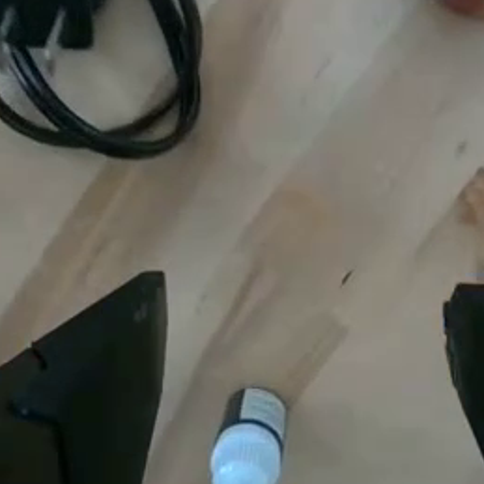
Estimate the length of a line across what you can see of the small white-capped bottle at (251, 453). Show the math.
Physical span ≈ 2.0 cm
Endpoints: (212, 450), (283, 457)
Span in the image = √((283 - 212)² + (457 - 450)²) = 71 px
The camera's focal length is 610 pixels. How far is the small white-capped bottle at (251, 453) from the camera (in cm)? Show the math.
Depth = focal length · physical span / span in the image = 610 · 2.0 / 71 = 17.2 cm
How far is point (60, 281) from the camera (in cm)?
19.8
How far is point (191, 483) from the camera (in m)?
0.207
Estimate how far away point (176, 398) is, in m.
0.203
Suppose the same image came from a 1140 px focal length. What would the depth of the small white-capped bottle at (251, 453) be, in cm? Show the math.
Depth = focal length · physical span / span in the image = 1140 · 2.0 / 71 = 32.1 cm
